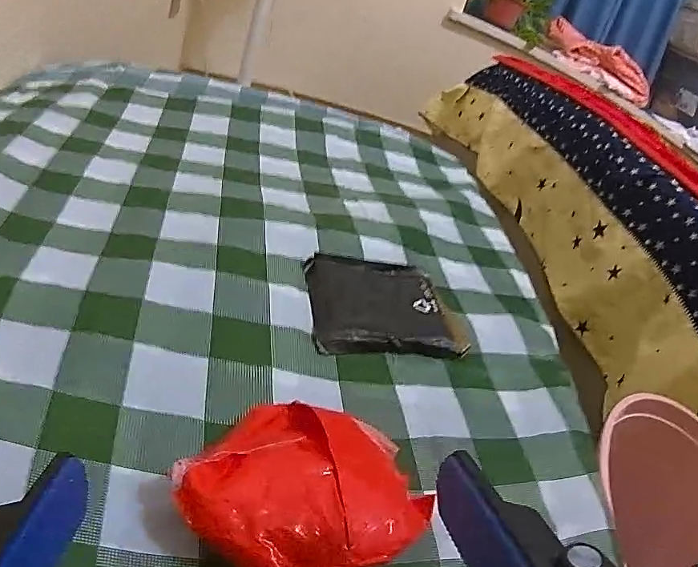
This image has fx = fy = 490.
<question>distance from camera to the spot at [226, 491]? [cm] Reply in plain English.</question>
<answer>The spot at [226, 491] sits 13.1 centimetres from the camera.</answer>
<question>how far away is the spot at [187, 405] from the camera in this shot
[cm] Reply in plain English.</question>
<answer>The distance from the camera to the spot at [187, 405] is 17.8 centimetres.</answer>
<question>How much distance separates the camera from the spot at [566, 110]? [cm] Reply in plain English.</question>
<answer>The estimated depth of the spot at [566, 110] from the camera is 71.8 centimetres.</answer>
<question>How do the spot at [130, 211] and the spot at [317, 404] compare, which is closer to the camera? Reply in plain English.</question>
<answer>The spot at [130, 211] and the spot at [317, 404] differ in depth, and the closer of them is the spot at [317, 404].</answer>
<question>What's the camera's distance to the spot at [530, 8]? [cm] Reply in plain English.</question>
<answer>The spot at [530, 8] is at a depth of 158.9 centimetres.</answer>
